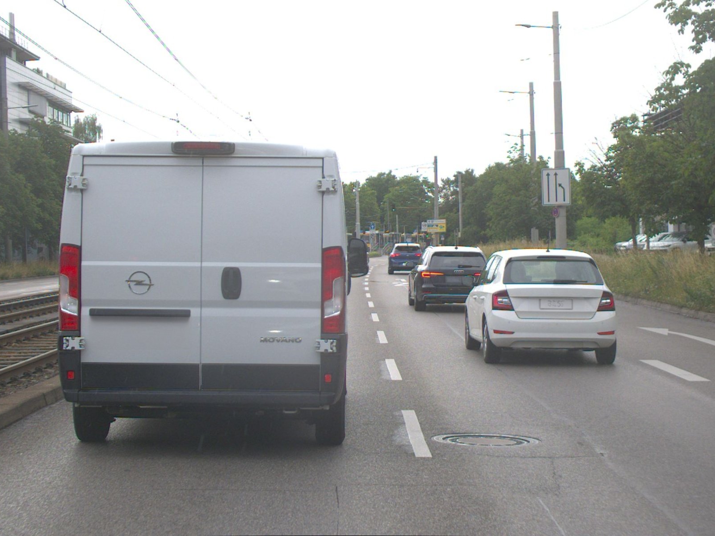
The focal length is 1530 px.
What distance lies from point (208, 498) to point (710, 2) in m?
22.6

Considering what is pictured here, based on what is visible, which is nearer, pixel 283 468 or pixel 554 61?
pixel 283 468

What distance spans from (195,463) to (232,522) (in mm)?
2051

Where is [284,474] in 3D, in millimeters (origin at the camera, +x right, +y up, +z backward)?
(-489, -1370, -10246)

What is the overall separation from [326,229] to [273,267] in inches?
16.7

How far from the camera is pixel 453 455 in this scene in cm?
1124

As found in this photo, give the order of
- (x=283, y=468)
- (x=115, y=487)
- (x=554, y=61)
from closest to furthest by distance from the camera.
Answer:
(x=115, y=487)
(x=283, y=468)
(x=554, y=61)

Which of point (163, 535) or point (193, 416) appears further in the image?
point (193, 416)

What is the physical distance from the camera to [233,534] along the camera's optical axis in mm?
8170

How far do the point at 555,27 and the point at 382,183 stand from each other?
192 ft

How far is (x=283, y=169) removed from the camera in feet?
32.6

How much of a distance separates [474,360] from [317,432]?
32.5 feet

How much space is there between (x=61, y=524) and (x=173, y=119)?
9.54 feet

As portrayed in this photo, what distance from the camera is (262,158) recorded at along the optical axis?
9896 millimetres

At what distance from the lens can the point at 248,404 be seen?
990 centimetres

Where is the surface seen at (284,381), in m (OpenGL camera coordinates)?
(-0.47, -0.73, -9.89)

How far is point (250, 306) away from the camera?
990 centimetres

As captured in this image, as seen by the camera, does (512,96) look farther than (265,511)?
Yes

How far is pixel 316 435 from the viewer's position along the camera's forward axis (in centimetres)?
1064

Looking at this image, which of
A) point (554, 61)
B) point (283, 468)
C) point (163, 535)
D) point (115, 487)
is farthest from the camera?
point (554, 61)

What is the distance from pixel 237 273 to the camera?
32.5 feet

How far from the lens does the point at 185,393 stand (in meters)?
9.83

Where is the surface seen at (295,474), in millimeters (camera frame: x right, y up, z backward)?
(-411, -1359, -10165)
